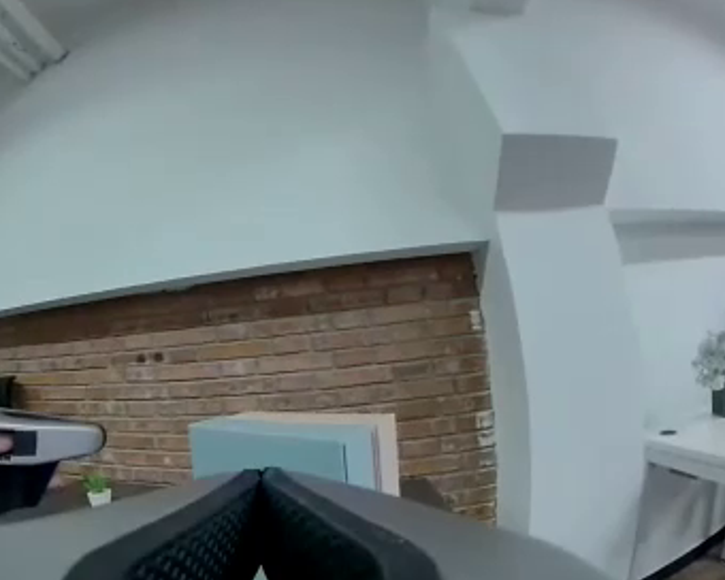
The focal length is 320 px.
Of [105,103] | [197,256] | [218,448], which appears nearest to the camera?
[218,448]

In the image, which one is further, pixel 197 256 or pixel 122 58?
pixel 122 58

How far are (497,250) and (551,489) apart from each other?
0.650 m

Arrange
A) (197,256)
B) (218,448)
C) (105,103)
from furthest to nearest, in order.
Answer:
(105,103)
(197,256)
(218,448)

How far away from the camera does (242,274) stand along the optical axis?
89.3 centimetres

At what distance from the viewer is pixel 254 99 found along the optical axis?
97.8cm

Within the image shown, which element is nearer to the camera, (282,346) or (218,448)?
(218,448)

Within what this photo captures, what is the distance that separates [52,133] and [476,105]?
1.584m

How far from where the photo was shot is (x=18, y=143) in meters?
0.878

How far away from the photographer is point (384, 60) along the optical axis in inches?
41.63

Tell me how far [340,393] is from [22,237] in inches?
52.39

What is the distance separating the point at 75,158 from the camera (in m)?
0.881

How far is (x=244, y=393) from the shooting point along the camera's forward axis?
2.989ft

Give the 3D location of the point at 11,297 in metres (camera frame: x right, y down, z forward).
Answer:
(-1.267, -0.003, 0.746)

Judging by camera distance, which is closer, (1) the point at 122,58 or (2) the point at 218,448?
(2) the point at 218,448

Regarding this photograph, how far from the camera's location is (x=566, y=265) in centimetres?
88.8

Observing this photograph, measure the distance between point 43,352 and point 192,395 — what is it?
695mm

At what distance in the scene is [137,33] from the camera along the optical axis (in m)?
1.036

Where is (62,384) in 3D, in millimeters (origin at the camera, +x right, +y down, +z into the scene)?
(-1088, 346, 829)

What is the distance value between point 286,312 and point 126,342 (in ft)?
1.897

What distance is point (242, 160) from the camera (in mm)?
925

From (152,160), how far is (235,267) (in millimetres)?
510

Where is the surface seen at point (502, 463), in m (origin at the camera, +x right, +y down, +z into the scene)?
(0.447, 0.509, 0.917)
